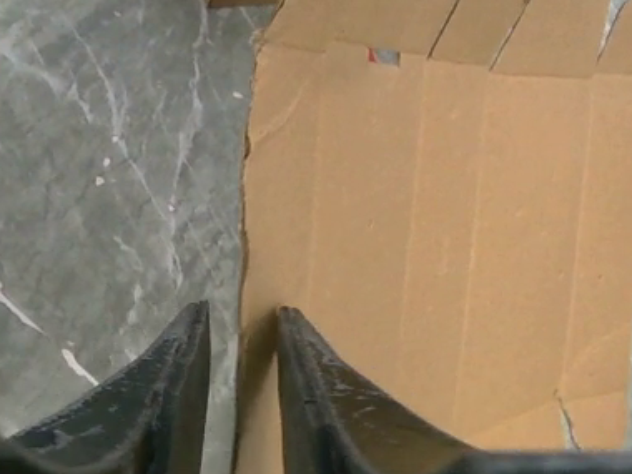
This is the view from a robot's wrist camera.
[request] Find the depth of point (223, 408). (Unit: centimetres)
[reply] Point (223, 408) has a depth from the camera of 28.3 centimetres.
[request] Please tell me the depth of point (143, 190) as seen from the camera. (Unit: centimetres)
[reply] The distance from the camera to point (143, 190) is 30.3 centimetres.
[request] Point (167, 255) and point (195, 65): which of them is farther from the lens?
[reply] Measured from the camera, the farther of point (167, 255) and point (195, 65) is point (195, 65).
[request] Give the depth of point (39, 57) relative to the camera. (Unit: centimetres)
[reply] Point (39, 57) sits 30.2 centimetres from the camera.
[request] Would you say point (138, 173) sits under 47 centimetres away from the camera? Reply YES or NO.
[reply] YES
